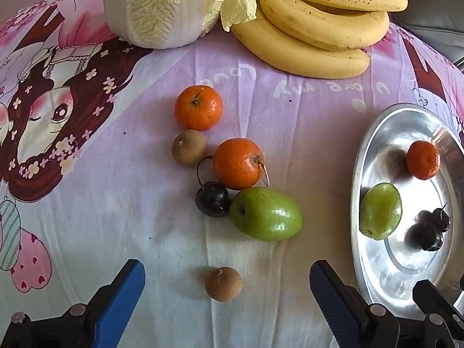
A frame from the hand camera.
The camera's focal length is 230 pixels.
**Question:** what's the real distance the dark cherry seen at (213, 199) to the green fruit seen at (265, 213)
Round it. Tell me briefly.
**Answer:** Approximately 4 cm.

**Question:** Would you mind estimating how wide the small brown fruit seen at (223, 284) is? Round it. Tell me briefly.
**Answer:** Around 3 cm across.

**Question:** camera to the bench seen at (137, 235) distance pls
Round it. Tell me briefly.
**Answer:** It's about 17 cm away.

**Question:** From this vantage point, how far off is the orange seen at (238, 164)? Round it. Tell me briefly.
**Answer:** Estimated at 15 cm.

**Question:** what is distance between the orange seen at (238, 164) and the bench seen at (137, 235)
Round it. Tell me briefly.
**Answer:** I get 9 cm.

